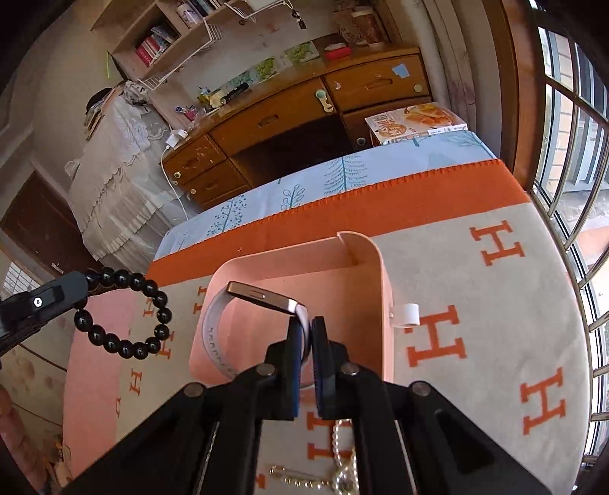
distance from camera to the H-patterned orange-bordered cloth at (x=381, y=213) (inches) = 9
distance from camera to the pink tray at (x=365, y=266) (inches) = 8
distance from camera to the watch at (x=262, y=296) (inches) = 5
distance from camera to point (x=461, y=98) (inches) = 19
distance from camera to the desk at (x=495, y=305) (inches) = 5
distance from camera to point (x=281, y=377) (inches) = 3
